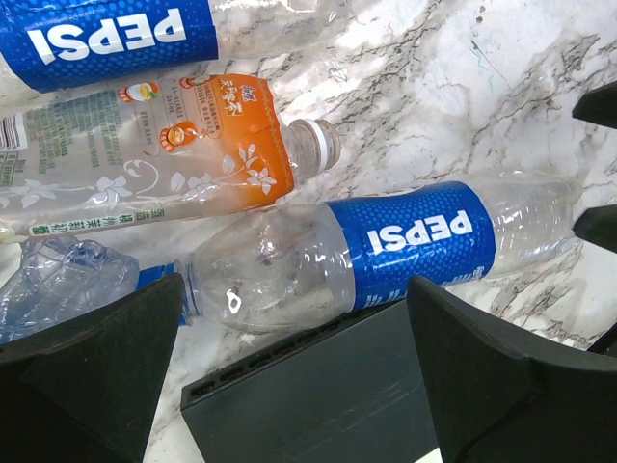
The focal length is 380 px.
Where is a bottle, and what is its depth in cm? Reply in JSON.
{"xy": [290, 267], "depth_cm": 16.5}
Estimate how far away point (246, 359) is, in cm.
21.1
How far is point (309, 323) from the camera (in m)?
0.18
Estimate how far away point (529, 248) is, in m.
0.20
